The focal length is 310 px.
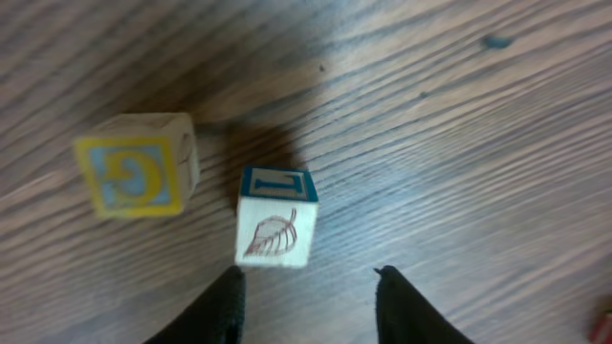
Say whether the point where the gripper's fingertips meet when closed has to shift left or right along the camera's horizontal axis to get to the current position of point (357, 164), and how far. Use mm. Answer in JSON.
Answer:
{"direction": "right", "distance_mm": 24}

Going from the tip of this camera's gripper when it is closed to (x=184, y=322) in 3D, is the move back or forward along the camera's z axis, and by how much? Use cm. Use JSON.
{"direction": "back", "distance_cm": 3.3}

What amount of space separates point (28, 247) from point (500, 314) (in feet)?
0.87

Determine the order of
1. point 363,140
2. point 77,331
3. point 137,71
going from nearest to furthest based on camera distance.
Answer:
point 137,71 → point 363,140 → point 77,331

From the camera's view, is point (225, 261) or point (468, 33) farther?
point (225, 261)

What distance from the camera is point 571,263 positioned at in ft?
0.60

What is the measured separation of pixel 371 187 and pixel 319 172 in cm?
2.7

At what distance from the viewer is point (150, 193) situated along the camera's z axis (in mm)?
104

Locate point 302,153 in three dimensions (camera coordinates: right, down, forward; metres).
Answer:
(-0.002, -0.009, 0.138)

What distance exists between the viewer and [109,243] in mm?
147

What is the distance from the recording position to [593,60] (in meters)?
0.14

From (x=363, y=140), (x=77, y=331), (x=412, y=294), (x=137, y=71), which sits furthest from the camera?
(x=77, y=331)

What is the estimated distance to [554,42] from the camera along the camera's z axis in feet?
0.42

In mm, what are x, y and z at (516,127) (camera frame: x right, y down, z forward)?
(98, -21, 144)

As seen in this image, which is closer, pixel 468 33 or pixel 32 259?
pixel 468 33

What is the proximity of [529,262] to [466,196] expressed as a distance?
0.225ft

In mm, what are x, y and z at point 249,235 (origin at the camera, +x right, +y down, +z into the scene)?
(-21, 22, 111)

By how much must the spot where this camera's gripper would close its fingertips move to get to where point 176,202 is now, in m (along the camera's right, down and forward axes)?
(-0.044, -0.024, 0.012)

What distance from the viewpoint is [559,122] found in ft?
0.48

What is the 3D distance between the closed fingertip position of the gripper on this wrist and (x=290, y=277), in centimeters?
7.6

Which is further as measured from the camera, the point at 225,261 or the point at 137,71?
the point at 225,261

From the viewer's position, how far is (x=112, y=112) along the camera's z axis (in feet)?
0.40

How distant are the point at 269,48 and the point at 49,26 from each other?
0.08 m

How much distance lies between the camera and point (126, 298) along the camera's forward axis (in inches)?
6.36

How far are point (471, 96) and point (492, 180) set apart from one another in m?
0.05

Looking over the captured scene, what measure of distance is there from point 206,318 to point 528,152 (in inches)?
6.27

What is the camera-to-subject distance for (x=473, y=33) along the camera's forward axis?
0.409 feet
